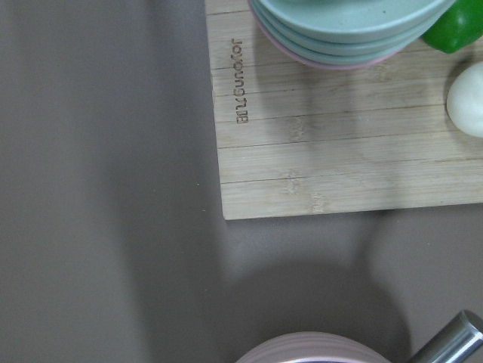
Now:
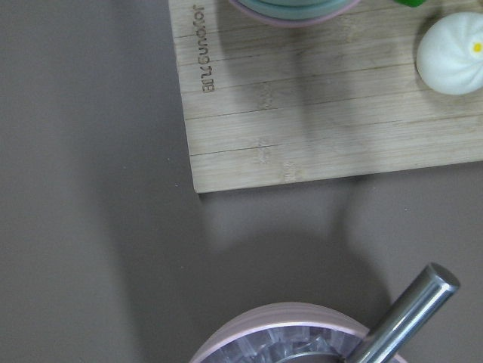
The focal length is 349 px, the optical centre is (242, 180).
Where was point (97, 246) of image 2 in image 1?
[123, 265]
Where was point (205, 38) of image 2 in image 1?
[242, 71]
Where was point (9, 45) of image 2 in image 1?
[48, 67]
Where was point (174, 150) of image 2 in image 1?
[204, 176]
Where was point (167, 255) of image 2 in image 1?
[192, 278]
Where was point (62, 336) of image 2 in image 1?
[83, 352]
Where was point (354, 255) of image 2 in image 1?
[376, 286]
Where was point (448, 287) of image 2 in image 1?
[481, 336]
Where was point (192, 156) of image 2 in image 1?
[222, 184]
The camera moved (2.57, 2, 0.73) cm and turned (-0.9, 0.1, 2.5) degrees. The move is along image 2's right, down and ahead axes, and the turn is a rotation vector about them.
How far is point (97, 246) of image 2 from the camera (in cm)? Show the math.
Same point in image 1: (123, 265)
Lens distortion: small
Without the rotation = (123, 265) rotated by (0.9, -0.1, -2.5) degrees = (126, 264)
Parallax in x = 126 - 97 = 29 px
Pixels from centre = 126 - 242 = -116 px
Depth = (focal length * move right - pixels from centre * move ahead) / parallax = (349 * 2.57 - (-116) * 0.73) / 29 = (896.93 - (-84.68)) / 29 = 981.61 / 29 = 33.8 cm
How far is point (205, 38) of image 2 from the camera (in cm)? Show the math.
Same point in image 1: (242, 71)
Lens distortion: small
Without the rotation = (242, 71) rotated by (0.9, -0.1, -2.5) degrees = (236, 65)
Parallax in x = 236 - 205 = 31 px
Pixels from centre = 236 - 242 = -6 px
Depth = (focal length * move right - pixels from centre * move ahead) / parallax = (349 * 2.57 - (-6) * 0.73) / 31 = (896.93 - (-4.38)) / 31 = 901.31 / 31 = 29.1 cm
